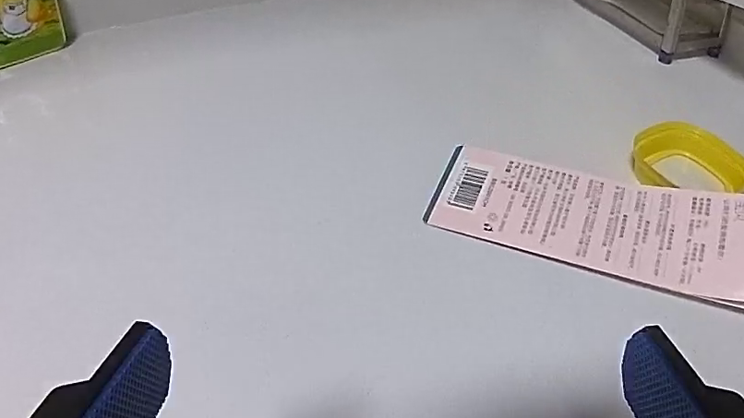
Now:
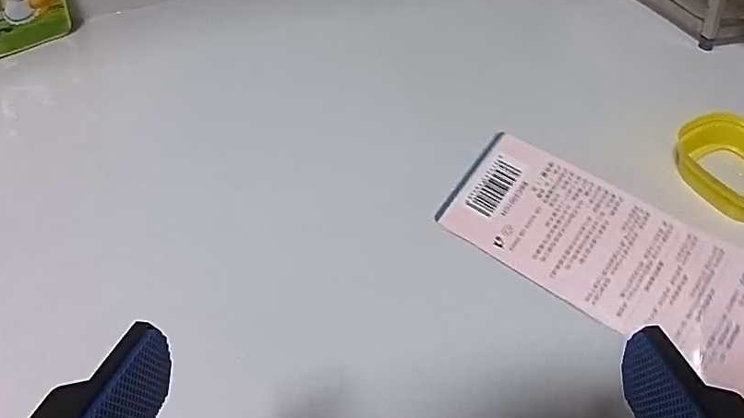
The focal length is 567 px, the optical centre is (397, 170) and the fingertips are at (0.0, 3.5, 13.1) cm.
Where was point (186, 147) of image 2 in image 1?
[182, 154]
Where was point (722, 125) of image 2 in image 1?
[676, 132]
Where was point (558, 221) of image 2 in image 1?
[533, 202]
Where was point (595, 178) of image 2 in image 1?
[553, 166]
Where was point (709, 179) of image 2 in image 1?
[663, 181]
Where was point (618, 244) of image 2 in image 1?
[587, 208]
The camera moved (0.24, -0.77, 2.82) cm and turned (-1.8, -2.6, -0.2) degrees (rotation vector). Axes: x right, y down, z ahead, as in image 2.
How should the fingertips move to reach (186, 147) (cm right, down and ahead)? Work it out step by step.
In image 1: (182, 154)
Lens distortion: too large to triangulate
Depth ≈ 29.4 cm
Right of the camera ≈ -11.5 cm
Down from the camera ≈ -1.3 cm
Offset = (right, down, depth) − fingertips = (-11.5, -1.3, 29.4) − (0.0, 3.5, 13.1) = (-11.5, -4.8, 16.3) cm
Is that point where the fingertips would close? no
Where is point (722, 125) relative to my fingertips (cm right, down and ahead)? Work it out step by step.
In image 1: (676, 132)
Lens distortion: too large to triangulate
Depth ≈ 29.1 cm
Right of the camera ≈ 18.9 cm
Down from the camera ≈ -2.6 cm
Offset = (right, down, depth) − fingertips = (18.9, -2.6, 29.1) − (0.0, 3.5, 13.1) = (18.9, -6.1, 16.0) cm
Is that point where the fingertips would close? no
